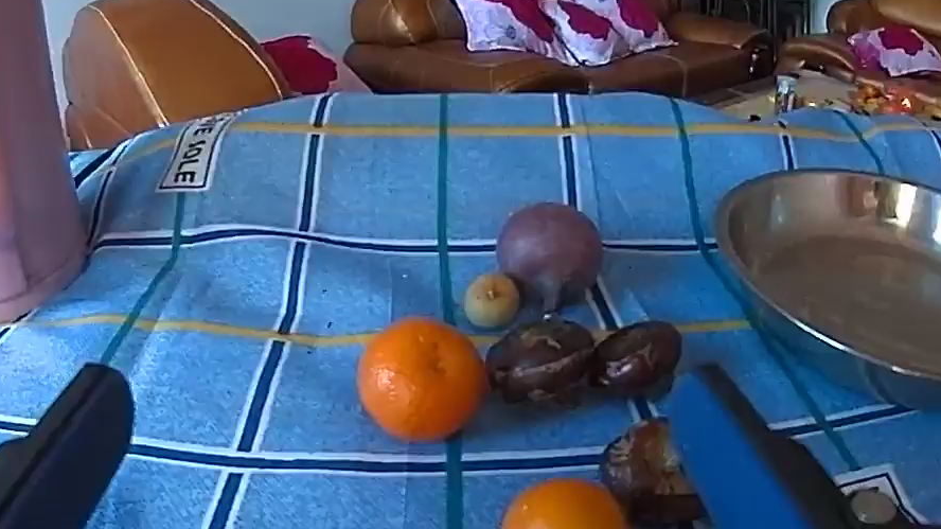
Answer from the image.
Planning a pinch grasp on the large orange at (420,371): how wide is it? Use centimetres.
4.6 cm
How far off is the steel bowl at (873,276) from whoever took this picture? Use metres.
0.306 m
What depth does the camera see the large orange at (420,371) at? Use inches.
8.7 in
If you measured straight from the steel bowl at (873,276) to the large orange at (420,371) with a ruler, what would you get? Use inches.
11.3 in
